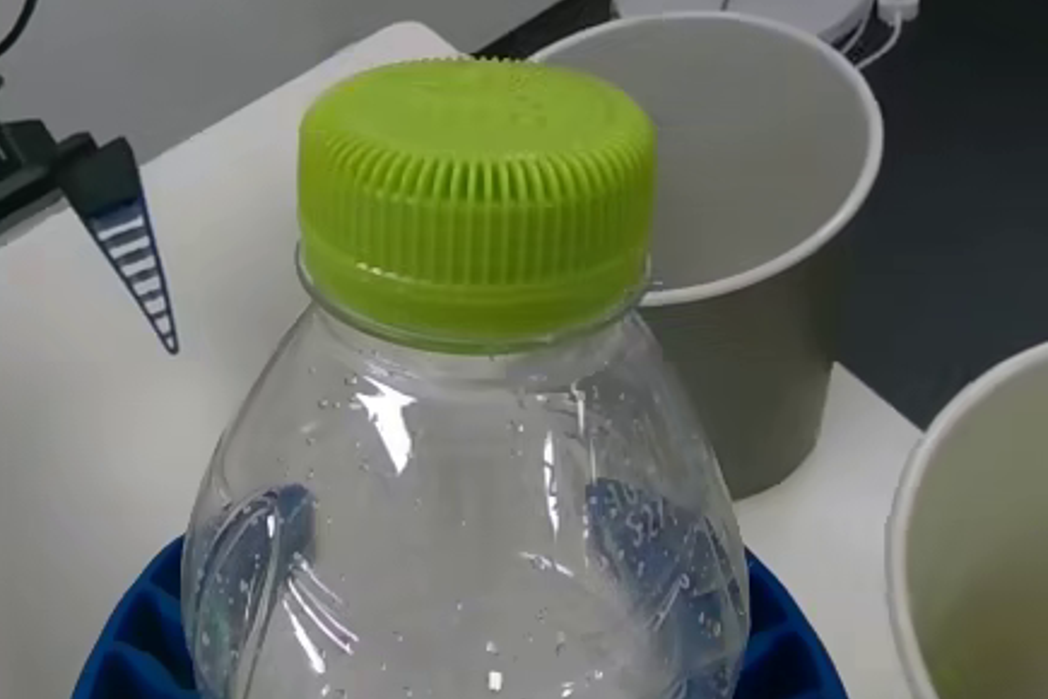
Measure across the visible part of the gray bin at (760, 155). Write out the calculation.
Actual size ≈ 21.5 cm
Edge pixels: (678, 15), (831, 375)
Size in the image = √((831 - 678)² + (375 - 15)²) = 391 px
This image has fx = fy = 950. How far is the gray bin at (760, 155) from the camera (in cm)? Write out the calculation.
Depth = focal length × actual size / size in the image = 950 × 21.5 / 391 = 52.2 cm
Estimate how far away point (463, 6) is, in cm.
215.4
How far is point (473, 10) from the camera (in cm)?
217.1
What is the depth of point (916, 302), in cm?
146.5
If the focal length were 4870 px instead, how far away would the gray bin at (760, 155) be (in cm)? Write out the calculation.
Depth = focal length × actual size / size in the image = 4870 × 21.5 / 391 = 267.8 cm
